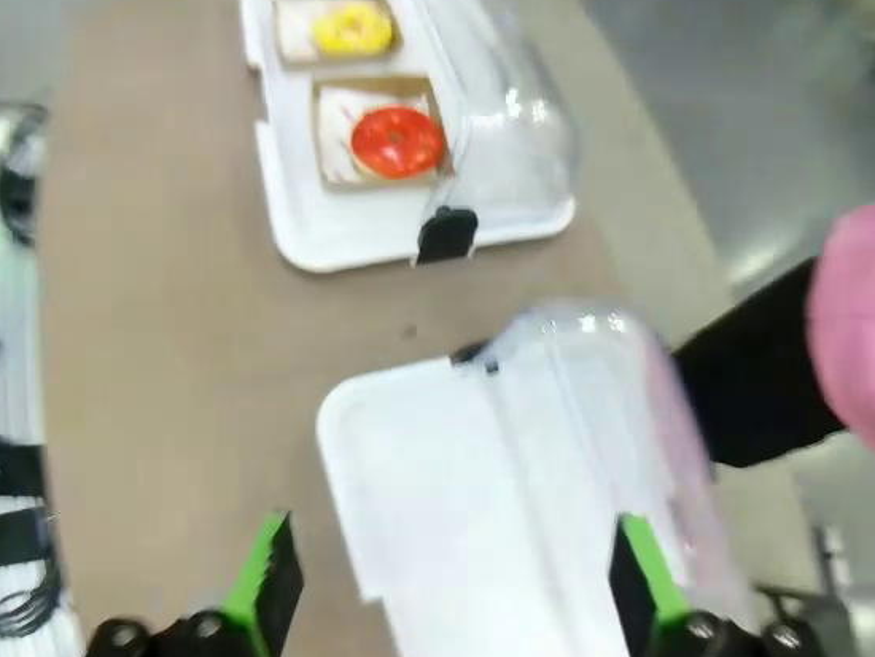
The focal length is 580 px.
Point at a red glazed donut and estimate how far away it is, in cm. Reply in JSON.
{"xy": [395, 142], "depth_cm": 54.7}
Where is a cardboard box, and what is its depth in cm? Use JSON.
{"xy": [401, 86], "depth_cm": 58.6}
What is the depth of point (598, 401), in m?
0.339
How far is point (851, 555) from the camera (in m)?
1.661
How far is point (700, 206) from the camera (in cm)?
189.1
